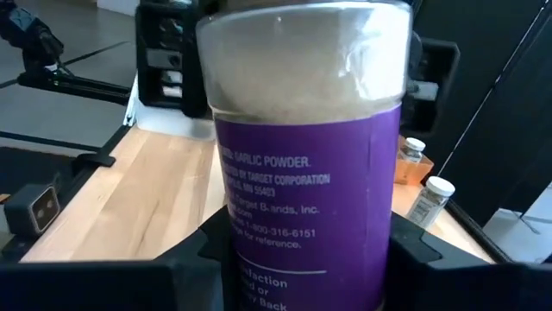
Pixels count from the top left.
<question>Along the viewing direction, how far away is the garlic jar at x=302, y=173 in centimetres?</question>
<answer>5.5 centimeters</answer>
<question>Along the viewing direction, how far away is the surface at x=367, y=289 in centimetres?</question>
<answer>6.6 centimeters</answer>
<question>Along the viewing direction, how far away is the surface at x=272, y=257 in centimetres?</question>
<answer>6.2 centimeters</answer>
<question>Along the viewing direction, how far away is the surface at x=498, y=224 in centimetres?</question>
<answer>238.2 centimeters</answer>
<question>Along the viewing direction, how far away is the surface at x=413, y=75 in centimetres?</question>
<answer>15.4 centimeters</answer>
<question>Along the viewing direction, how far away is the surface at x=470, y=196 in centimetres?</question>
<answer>173.9 centimeters</answer>
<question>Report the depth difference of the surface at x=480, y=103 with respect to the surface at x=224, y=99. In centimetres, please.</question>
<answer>136.8 centimeters</answer>
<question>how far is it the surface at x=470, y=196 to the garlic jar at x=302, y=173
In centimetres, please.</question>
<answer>208.7 centimeters</answer>
